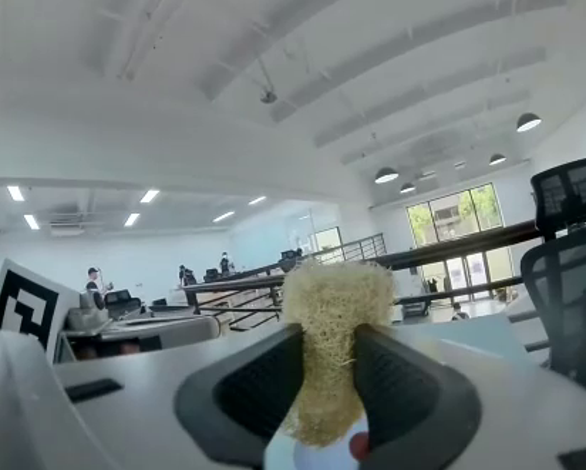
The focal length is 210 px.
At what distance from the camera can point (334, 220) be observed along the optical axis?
568.8cm

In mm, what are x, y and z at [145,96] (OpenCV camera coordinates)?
(-2091, -1805, 2319)

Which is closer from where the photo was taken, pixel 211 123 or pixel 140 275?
pixel 211 123

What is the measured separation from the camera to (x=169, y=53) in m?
1.855

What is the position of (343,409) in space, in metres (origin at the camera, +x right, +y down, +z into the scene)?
(0.024, 0.096, 0.097)

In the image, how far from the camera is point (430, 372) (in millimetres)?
51

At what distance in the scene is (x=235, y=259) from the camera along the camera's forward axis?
638.8cm

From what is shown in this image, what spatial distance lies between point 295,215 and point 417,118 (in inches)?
163.39

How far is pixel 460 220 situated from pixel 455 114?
3.065 meters

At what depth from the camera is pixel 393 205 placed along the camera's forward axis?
6.148 meters

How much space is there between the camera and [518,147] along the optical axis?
3.582 meters

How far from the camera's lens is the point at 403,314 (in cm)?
615.8

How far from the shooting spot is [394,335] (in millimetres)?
79

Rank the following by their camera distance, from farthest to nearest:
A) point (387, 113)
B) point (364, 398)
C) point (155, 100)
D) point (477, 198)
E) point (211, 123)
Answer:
point (477, 198), point (387, 113), point (211, 123), point (155, 100), point (364, 398)

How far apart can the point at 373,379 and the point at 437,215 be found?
6905mm

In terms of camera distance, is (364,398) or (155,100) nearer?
(364,398)

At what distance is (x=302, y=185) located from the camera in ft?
14.366

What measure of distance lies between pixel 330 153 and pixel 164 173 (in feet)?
12.882

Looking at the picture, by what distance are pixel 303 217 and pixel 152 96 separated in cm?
455.7

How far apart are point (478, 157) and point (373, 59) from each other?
4.626m

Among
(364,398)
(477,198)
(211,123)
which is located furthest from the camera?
(477,198)

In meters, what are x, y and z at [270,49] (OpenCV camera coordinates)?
(-0.361, -2.275, 2.092)

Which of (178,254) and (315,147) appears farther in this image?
(178,254)
